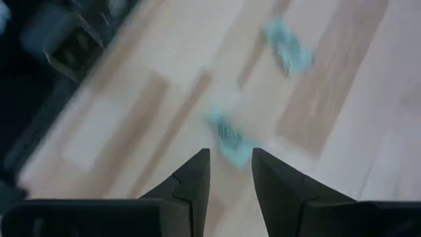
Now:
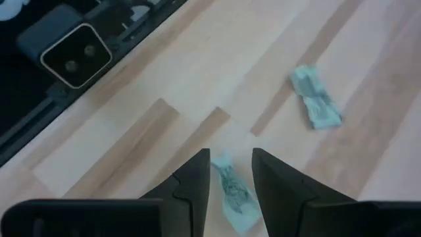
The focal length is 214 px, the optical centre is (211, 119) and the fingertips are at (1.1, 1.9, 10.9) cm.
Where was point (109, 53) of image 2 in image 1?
[98, 42]
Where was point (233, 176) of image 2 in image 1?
[225, 123]
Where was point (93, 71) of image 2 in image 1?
[88, 59]
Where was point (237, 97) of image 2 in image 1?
[219, 57]
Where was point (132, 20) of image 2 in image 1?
[108, 8]
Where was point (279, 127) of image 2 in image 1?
[258, 78]
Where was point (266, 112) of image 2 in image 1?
[245, 68]
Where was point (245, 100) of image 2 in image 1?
[226, 59]
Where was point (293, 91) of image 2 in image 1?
[267, 44]
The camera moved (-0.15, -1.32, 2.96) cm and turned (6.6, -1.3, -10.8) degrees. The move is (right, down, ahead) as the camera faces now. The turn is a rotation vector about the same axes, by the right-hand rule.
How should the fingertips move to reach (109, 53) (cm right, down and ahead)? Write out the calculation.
Same point in image 1: (98, 42)
Lens distortion: small
Without the rotation = (98, 42) rotated by (-6.6, 1.3, 10.8) degrees = (122, 51)
Disparity in x = 122 - 109 = 13 px
Pixels from centre = 122 - 211 = -89 px
Depth = (focal length × move right - pixels from centre × move ahead) / disparity = (214 × (-0.15) - (-89) × 2.96) / 13 = (-32.1 - (-263.44)) / 13 = 231.34 / 13 = 17.8 cm
Right of the camera = (x - centre x) × depth / focal length = (109 - 211) × 17.8 / 214 = -8.5 cm
Down from the camera = (y - centre y) × depth / focal length = (53 - 119) × 17.8 / 214 = -5.5 cm
Offset = (right, down, depth) - fingertips = (-8.5, -5.5, 17.8) - (1.1, 1.9, 10.9) = (-9.6, -7.4, 6.9) cm
Between the fingers? no
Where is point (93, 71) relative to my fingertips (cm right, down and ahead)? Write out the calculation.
Same point in image 1: (88, 59)
Lens distortion: small
Without the rotation = (88, 59) rotated by (-6.6, 1.3, 10.8) degrees = (108, 65)
Disparity in x = 108 - 93 = 15 px
Pixels from centre = 108 - 211 = -103 px
Depth = (focal length × move right - pixels from centre × move ahead) / disparity = (214 × (-0.15) - (-103) × 2.96) / 15 = (-32.1 - (-304.88)) / 15 = 272.78 / 15 = 18.2 cm
Right of the camera = (x - centre x) × depth / focal length = (93 - 211) × 18.2 / 214 = -10.0 cm
Down from the camera = (y - centre y) × depth / focal length = (71 - 119) × 18.2 / 214 = -4.1 cm
Offset = (right, down, depth) - fingertips = (-10.0, -4.1, 18.2) - (1.1, 1.9, 10.9) = (-11.1, -6.0, 7.3) cm
Between the fingers? no
